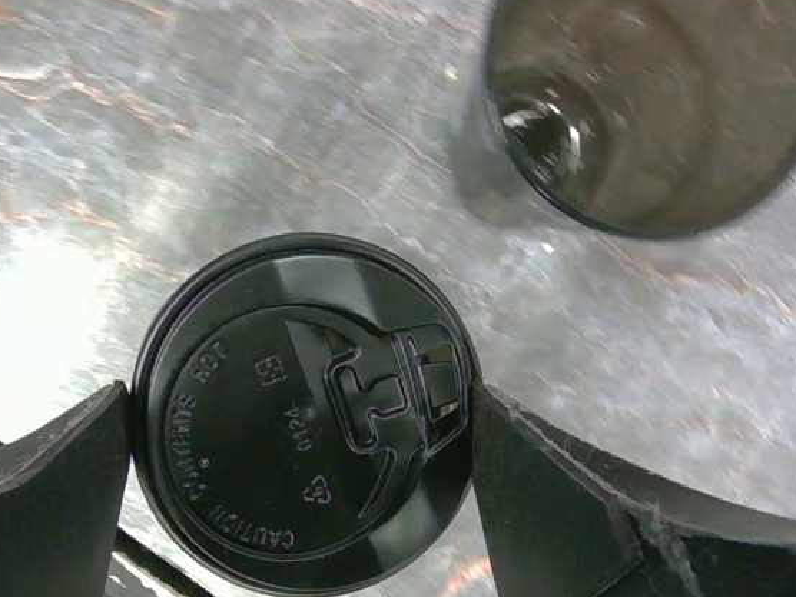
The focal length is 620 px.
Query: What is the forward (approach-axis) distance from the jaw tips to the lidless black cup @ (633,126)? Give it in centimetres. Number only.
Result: 11.9
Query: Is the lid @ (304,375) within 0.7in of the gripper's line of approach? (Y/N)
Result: Y
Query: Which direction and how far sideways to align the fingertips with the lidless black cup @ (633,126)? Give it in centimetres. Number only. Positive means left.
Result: -12.2
